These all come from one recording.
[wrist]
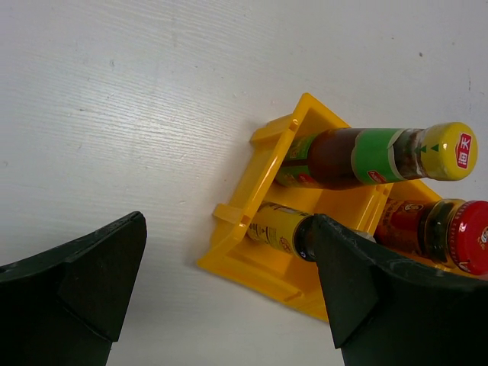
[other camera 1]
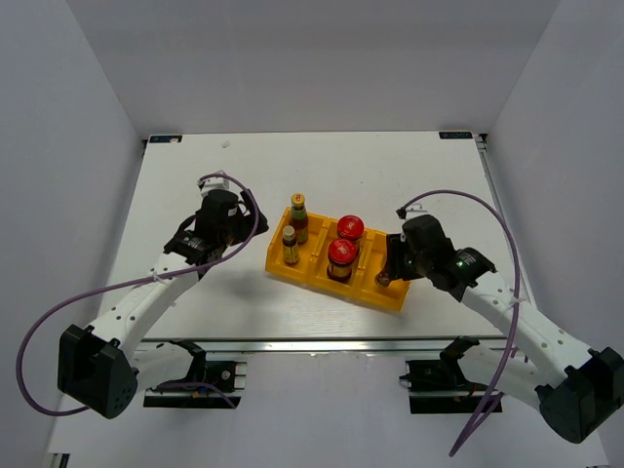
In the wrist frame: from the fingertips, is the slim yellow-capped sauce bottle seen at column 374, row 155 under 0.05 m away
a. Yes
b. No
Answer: b. No
